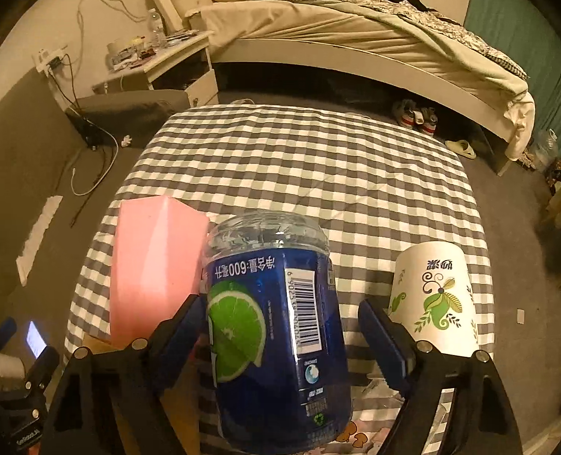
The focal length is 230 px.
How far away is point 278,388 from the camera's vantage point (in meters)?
0.068

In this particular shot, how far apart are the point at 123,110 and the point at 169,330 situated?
26.18 inches

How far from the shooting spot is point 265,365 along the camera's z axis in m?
0.073

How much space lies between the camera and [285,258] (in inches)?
3.62

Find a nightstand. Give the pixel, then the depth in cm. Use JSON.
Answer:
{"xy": [165, 59], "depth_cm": 60.6}

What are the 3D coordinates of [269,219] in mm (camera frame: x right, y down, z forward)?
(-5, -4, 103)

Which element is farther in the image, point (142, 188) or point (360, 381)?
point (142, 188)

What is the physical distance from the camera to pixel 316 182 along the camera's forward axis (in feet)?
0.639

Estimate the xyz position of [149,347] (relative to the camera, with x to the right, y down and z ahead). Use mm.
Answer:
(-48, 43, 64)

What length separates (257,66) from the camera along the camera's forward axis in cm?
115.8

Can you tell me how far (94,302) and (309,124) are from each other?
28.0 cm

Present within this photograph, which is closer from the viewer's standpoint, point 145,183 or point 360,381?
point 360,381

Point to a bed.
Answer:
[357, 34]

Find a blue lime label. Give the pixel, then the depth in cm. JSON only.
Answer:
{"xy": [275, 321], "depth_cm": 8.0}

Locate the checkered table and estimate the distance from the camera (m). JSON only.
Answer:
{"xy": [320, 155], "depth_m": 0.210}

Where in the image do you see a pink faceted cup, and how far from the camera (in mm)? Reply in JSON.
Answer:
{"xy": [153, 270], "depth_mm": 104}

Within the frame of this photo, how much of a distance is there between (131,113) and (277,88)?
0.976 m

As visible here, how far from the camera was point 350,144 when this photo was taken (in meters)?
0.219

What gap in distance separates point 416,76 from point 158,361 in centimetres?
121.7

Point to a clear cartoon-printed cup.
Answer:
[357,440]

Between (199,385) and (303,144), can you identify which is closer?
(199,385)

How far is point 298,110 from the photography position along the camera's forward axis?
0.247m

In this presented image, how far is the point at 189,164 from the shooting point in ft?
0.687
